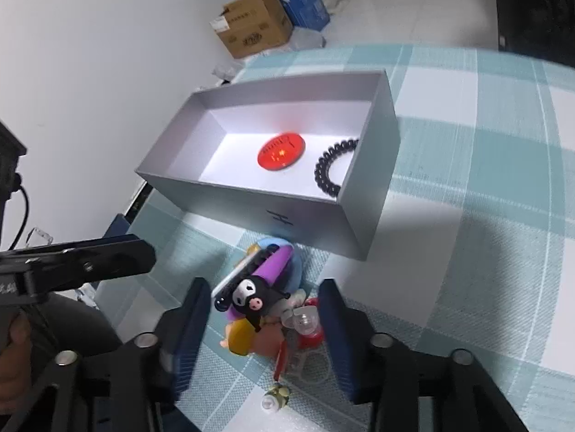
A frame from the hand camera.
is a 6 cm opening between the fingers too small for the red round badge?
no

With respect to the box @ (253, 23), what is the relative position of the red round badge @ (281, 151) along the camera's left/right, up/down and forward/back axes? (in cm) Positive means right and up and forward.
6.0, -68.2, -69.8

